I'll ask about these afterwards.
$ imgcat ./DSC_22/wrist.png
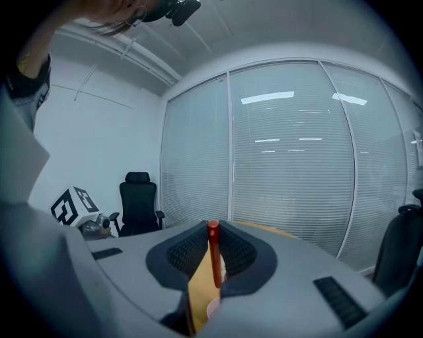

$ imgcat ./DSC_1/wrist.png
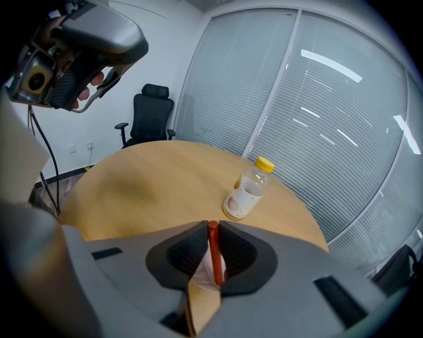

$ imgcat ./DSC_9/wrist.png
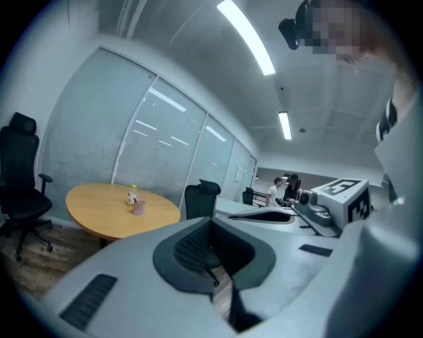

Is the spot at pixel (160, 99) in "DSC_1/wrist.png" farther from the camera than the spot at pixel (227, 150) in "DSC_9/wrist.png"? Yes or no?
No
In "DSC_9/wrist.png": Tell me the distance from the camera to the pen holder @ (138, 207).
Approximately 59.4 centimeters
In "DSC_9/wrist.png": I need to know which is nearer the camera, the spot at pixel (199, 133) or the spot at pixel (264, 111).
The spot at pixel (199, 133)
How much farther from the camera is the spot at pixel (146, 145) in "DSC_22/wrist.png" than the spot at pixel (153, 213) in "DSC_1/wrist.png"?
122.1 centimeters
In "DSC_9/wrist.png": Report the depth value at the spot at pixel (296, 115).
Approximately 225.1 centimeters
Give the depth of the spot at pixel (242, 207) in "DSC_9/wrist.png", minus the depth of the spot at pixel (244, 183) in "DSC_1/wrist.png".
148.2 centimeters
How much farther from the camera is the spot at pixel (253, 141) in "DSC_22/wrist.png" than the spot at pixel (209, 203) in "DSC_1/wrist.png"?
52.0 centimeters
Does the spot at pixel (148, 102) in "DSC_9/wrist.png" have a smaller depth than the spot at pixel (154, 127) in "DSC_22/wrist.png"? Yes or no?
Yes
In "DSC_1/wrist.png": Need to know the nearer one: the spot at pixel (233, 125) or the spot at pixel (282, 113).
The spot at pixel (282, 113)
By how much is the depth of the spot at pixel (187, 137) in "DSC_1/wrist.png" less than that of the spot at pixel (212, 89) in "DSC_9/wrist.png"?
62.7 centimeters
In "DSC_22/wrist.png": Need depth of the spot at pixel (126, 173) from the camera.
Approximately 115.7 centimeters
